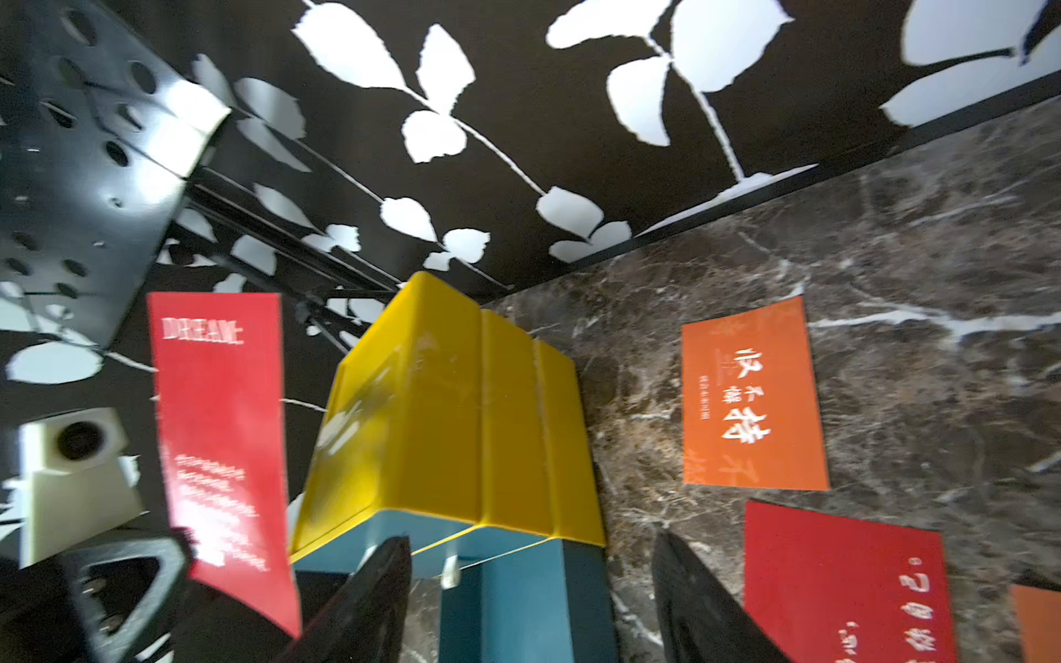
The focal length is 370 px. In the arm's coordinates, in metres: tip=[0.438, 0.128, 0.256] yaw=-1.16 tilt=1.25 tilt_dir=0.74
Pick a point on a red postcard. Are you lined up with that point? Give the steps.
Red postcard: at (845, 583)
Spot straight below the gripper: (805, 610)
Gap right in the picture ~ 0.027 m
Gap up in the picture ~ 0.011 m
Picture right, in the arm's axes = (cos(yaw), sin(yaw)) = (cos(-1.16), sin(-1.16)) = (0.399, -0.917)
Picture up, in the arm's axes = (-sin(yaw), cos(yaw)) = (0.917, 0.399)
Move = gap right * picture right + gap up * picture up = 0.027 * (0.399, -0.917) + 0.011 * (0.917, 0.399) = (0.021, -0.020) m
Target = tip + move = (0.438, 0.128) + (0.021, -0.020) = (0.459, 0.108) m
Distance to move = sqrt(0.021**2 + (-0.020)**2) = 0.029 m
Lined up (within 0.02 m)? 0.029 >= 0.02, so no
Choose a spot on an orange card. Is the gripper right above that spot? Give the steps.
Orange card: at (749, 396)
Spot straight below the gripper: (805, 610)
Gap right in the picture ~ 0.013 m (as if seen from straight overhead; perspective puts the point's pixel left of the landing spot)
Gap up in the picture ~ 0.136 m
Picture right, in the arm's axes = (cos(yaw), sin(yaw)) = (cos(-1.16), sin(-1.16)) = (0.399, -0.917)
Picture up, in the arm's axes = (-sin(yaw), cos(yaw)) = (0.917, 0.399)
Move = gap right * picture right + gap up * picture up = 0.013 * (0.399, -0.917) + 0.136 * (0.917, 0.399) = (0.130, 0.042) m
Target = tip + move = (0.438, 0.128) + (0.130, 0.042) = (0.568, 0.170) m
Distance to move = sqrt(0.130**2 + 0.042**2) = 0.137 m
Lined up (within 0.02 m)? 0.137 >= 0.02, so no
